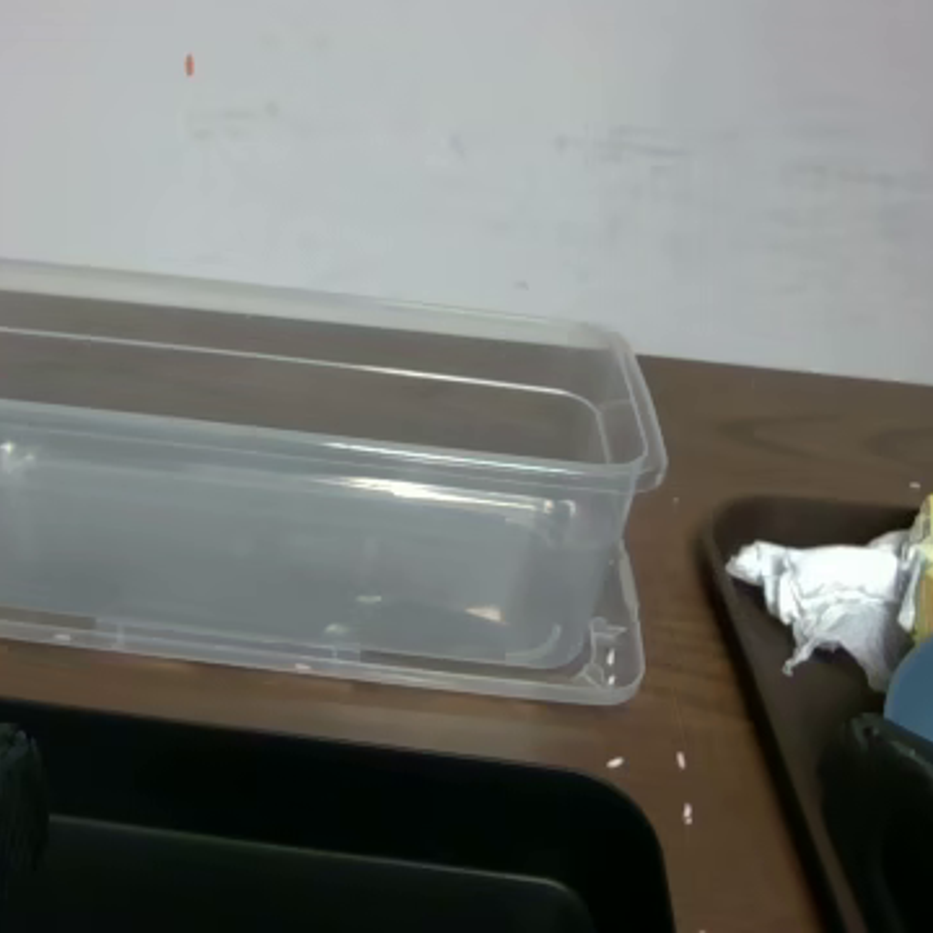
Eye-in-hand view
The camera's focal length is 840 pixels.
1. Relative to the claw's center line in the wrist camera, how far up or down is the black tray at [224, 828]? I need it in centimeters.
down by 14.3
2. Lateral offset direction of the black tray at [224, 828] relative to the TCP: left or right?
left
3. how far ahead of the gripper tips is the black tray at [224, 828] along its axis
I need it in centimeters.
11.4
